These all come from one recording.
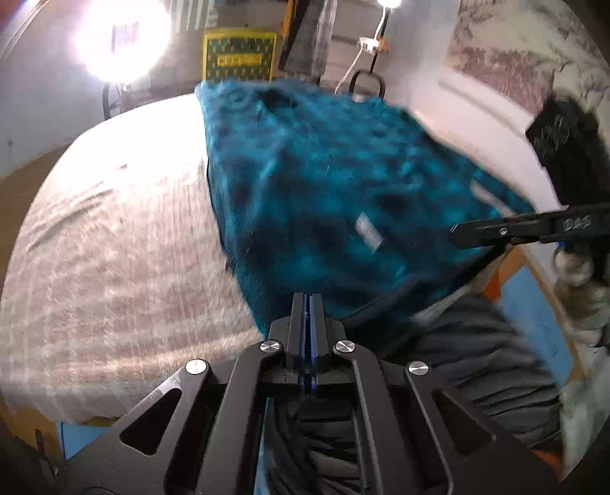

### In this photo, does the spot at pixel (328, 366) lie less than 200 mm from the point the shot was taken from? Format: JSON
{"answer": true}

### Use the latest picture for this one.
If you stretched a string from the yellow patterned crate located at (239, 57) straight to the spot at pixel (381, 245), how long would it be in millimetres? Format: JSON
{"answer_mm": 1108}

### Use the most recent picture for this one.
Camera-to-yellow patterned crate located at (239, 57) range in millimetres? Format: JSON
{"answer_mm": 799}

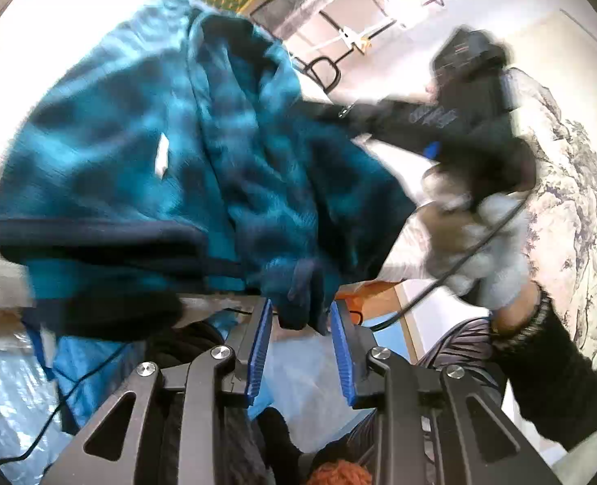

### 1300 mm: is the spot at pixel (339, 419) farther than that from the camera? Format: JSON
{"answer": false}

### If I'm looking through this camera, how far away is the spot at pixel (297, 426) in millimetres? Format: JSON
{"answer_mm": 465}

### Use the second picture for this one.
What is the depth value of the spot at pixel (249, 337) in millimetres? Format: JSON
{"answer_mm": 88}

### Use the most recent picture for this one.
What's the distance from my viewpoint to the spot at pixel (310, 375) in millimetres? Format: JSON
{"answer_mm": 572}

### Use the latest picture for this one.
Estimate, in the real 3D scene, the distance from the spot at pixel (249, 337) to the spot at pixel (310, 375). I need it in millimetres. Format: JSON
{"answer_mm": 572}

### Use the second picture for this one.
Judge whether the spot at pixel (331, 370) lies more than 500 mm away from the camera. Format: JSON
{"answer": true}

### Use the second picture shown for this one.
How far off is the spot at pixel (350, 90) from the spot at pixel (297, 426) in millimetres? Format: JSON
{"answer_mm": 1975}

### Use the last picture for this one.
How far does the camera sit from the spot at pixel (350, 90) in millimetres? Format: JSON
{"answer_mm": 1608}

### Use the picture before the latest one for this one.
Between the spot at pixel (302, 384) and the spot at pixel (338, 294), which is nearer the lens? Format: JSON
{"answer": "spot at pixel (302, 384)"}

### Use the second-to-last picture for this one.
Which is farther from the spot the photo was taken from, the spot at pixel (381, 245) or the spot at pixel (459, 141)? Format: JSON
{"answer": "spot at pixel (459, 141)"}

